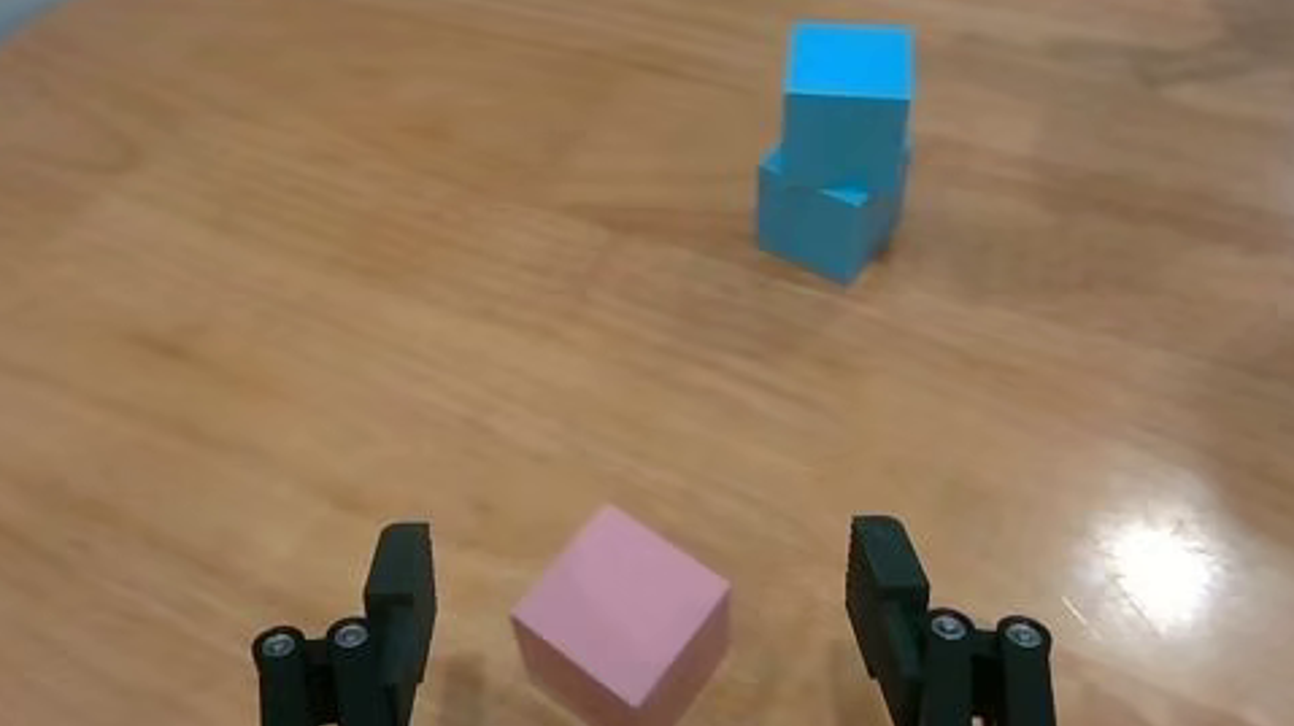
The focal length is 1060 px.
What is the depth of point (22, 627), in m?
0.239
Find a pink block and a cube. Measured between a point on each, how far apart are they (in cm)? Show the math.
Pink block: pixel (625, 622), depth ~ 19.5 cm
Cube: pixel (852, 76), depth ~ 25.5 cm
Gap across the image ~ 12.5 cm
Depth gap = 25.5 - 19.5 = 6.0 cm
Total distance = sqrt(gap across the image**2 + depth gap**2) = sqrt(12.5**2 + 6.0**2) = 13.9 cm
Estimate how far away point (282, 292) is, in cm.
30.7
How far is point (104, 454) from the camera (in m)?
0.272
